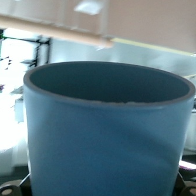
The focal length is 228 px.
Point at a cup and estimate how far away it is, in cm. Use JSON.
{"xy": [109, 140], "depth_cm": 7.3}
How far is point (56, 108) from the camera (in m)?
0.073
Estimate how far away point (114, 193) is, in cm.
8.1
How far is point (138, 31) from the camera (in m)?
0.703
